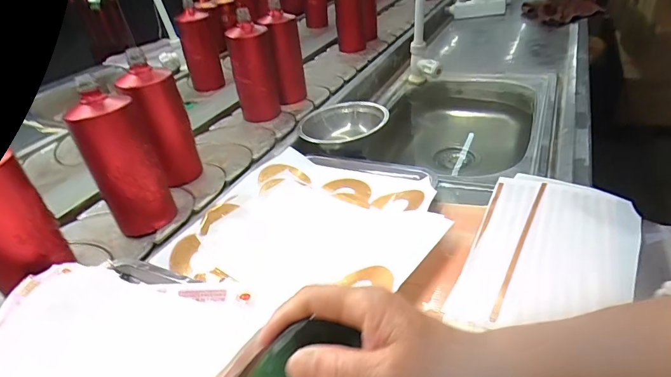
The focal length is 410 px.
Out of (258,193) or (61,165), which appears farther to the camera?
(61,165)

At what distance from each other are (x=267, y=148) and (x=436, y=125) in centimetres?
45.6

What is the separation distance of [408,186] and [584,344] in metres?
0.382

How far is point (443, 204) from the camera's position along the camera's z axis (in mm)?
579

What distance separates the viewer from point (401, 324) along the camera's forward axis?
0.224 m

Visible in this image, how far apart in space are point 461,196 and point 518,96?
0.481 metres

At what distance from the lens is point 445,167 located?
795 mm

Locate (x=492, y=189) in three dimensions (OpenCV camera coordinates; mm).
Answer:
(225, 1, 587)

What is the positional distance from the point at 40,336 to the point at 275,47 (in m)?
0.644

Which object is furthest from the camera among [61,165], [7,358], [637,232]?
[61,165]

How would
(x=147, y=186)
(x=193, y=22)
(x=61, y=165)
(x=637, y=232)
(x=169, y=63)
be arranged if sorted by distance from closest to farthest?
(x=637, y=232), (x=147, y=186), (x=61, y=165), (x=193, y=22), (x=169, y=63)

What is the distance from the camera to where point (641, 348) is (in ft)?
0.847

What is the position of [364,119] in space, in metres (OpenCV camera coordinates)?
(0.056, -0.135, 0.798)

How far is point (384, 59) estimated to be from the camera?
112.3cm

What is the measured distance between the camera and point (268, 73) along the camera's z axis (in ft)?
2.800

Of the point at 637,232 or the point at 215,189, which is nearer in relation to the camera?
the point at 637,232

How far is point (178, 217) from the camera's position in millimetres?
603

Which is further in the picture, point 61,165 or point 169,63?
point 169,63

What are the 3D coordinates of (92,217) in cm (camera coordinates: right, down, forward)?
(-37.5, 4.5, 63.1)

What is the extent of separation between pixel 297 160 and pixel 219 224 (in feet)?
0.641

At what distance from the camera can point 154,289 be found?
1.463 ft

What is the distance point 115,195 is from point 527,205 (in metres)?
0.538

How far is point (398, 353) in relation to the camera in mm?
212
